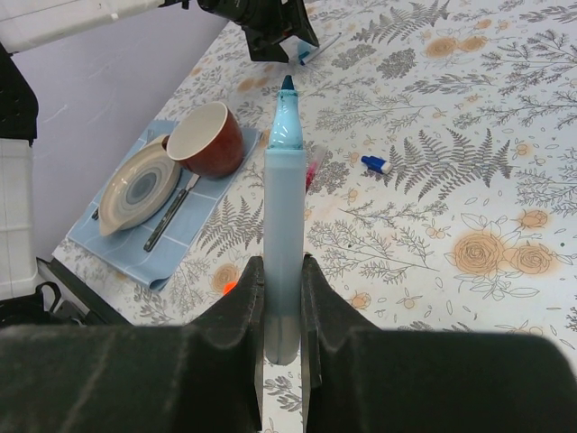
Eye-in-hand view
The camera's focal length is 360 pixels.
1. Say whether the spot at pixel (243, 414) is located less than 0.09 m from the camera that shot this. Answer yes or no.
yes
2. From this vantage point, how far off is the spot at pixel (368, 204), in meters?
0.41 m
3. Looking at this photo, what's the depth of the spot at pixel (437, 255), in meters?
0.34 m
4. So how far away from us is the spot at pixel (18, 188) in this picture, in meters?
0.40 m
